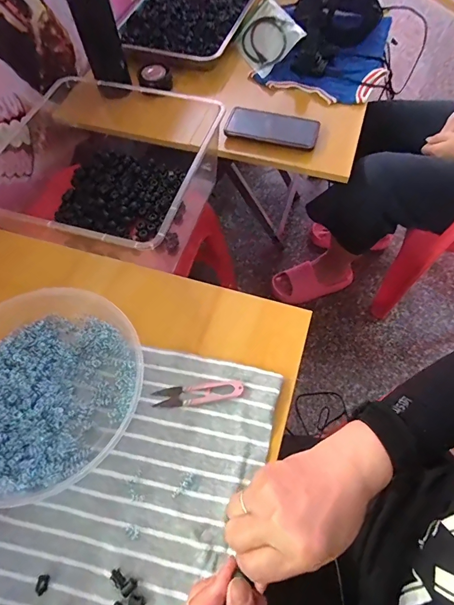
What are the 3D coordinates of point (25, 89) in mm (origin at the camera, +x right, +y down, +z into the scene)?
(-375, -397, 675)

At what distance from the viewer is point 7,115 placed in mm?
651

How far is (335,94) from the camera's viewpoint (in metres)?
0.710

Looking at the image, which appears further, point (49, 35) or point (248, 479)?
point (49, 35)

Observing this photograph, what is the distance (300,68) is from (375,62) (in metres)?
0.178

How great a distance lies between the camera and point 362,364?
3.219ft

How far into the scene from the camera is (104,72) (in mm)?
718

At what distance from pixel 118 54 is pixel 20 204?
1.172 ft

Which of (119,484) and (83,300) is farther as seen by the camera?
(83,300)

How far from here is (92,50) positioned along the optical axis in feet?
2.242

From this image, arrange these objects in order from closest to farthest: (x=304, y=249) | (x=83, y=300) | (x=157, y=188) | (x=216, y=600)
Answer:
(x=216, y=600)
(x=83, y=300)
(x=157, y=188)
(x=304, y=249)

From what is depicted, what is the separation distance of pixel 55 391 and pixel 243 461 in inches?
8.75

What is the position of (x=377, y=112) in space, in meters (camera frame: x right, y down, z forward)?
(0.320, -0.403, 0.754)

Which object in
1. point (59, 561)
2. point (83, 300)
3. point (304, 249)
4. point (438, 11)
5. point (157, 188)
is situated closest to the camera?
point (59, 561)

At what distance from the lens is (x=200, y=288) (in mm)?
481

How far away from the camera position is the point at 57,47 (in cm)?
71.9

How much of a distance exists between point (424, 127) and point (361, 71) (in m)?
0.183

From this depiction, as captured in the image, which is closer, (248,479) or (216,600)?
(216,600)

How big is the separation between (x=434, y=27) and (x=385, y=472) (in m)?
2.422

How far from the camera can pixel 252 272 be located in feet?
3.707

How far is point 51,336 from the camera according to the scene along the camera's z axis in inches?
17.52

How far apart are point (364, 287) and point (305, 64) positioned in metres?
0.633

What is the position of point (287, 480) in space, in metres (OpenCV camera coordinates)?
(0.047, 0.138, 0.279)
